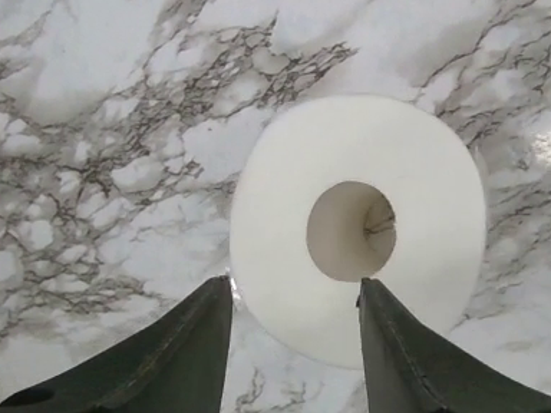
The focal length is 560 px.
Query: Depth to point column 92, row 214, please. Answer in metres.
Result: 0.399 m
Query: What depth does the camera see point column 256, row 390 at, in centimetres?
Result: 35.3 cm
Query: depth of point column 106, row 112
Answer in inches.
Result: 15.7 in
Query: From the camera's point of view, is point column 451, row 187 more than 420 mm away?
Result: nope
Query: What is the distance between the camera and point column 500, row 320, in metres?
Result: 0.303 m
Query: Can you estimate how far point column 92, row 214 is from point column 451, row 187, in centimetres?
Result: 27.4 cm
